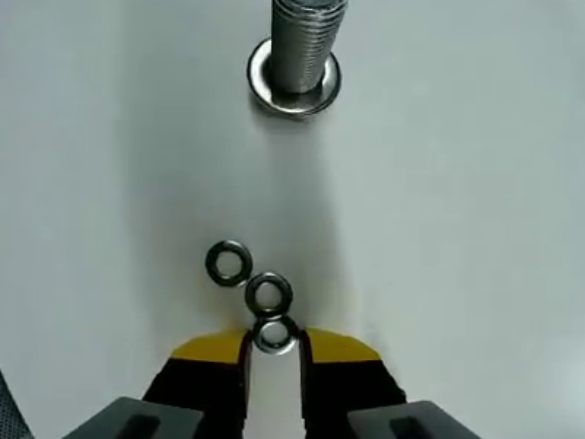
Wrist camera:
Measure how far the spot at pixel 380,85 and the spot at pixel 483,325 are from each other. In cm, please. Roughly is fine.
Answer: 13 cm.
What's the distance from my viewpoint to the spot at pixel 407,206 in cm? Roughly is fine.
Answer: 13 cm.
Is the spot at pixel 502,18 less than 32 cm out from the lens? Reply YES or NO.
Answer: YES.
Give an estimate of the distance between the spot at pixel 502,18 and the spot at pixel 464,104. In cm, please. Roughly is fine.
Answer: 9 cm.
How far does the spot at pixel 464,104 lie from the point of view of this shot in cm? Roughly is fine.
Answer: 13 cm.
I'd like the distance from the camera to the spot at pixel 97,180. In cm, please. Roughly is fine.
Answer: 12 cm.
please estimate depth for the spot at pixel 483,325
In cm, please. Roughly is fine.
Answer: 13 cm.
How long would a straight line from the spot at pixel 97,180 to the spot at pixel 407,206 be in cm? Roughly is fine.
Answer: 14 cm.
